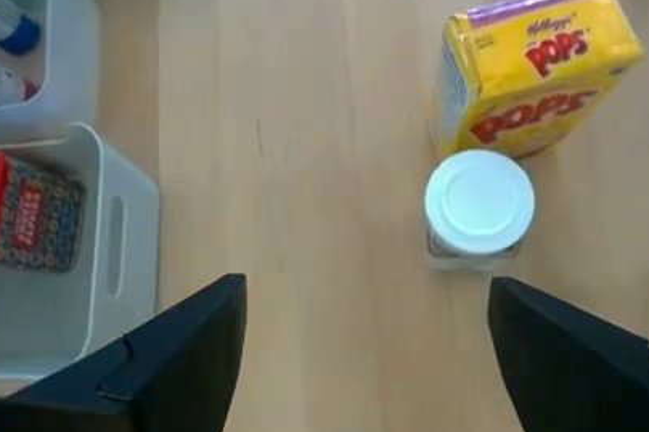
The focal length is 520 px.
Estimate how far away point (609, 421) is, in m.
0.07
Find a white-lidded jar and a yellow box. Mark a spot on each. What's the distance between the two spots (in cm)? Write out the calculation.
White-lidded jar: at (479, 193), depth: about 21.7 cm
Yellow box: at (540, 50), depth: about 20.6 cm
Difference in the image plane: about 6.1 cm
Depth difference = 21.7 - 20.6 = 1.1 cm
Total distance = sqrt(difference in the image plane^2 + depth difference^2) = sqrt(6.1^2 + 1.1^2) = 6.2 cm
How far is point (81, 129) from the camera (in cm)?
29.2
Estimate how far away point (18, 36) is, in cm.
38.8
